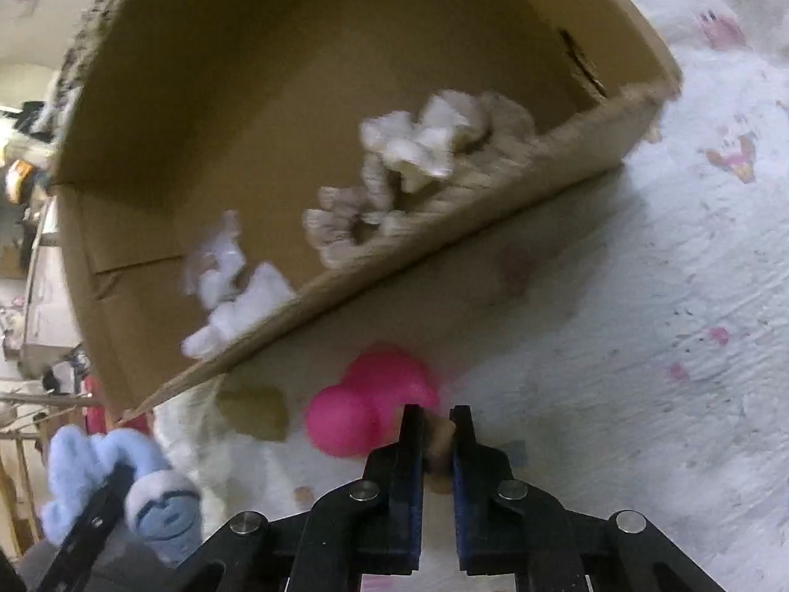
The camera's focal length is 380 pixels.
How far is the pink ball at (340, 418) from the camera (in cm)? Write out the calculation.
Real size ≈ 2.6 cm
Edges: (335, 384), (347, 456)
Size in the image = √((347 − 335)² + (456 − 384)²) = 73 px
Depth = focal length × real size ÷ size in the image = 380 × 2.6 ÷ 73 = 13.5 cm
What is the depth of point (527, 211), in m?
0.13
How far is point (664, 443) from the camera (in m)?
0.09
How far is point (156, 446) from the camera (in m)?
0.16
